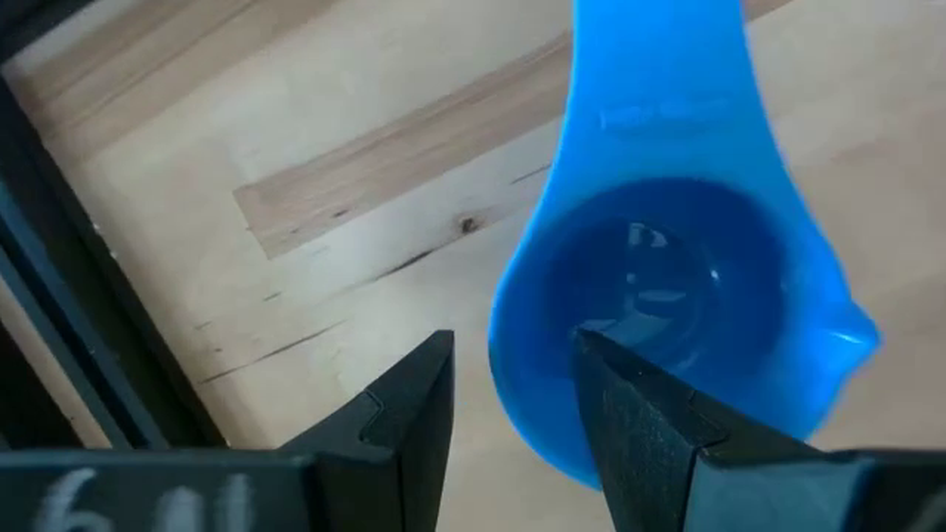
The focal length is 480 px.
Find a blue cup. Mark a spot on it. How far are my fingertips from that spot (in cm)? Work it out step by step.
Where the fingertips would meet: pixel (520, 354), depth ≈ 11.0 cm
Blue cup: pixel (674, 257), depth ≈ 13.2 cm
Ahead = object depth - fingertip depth = 13.2 - 11.0 = 2.2 cm
Right of the fingertips ≈ 4.5 cm
Down from the fingertips ≈ -2.3 cm
Straight-line distance = √(ahead² + right² + down²) = √(2.2² + 4.5² + (-2.3)²) = 5.5 cm
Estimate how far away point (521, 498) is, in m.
0.166
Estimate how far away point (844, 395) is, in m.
0.147
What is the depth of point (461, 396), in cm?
15.9
